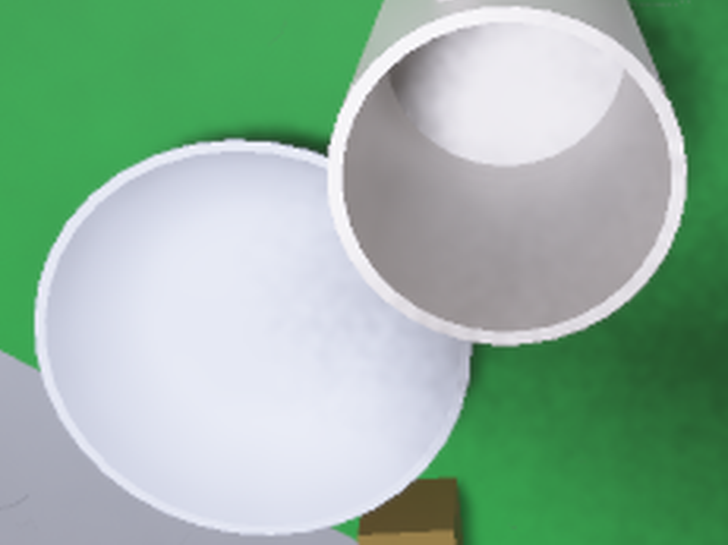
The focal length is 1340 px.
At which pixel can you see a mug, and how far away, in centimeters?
(502, 124), 37.9 centimeters

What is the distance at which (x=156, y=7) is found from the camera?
1.245 feet

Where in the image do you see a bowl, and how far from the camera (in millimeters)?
[237, 348], 416 millimeters

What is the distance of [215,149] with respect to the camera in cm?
36.7

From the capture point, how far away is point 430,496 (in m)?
0.42

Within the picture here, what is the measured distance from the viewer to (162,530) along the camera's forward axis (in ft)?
1.48

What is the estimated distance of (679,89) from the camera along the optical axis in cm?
37.4
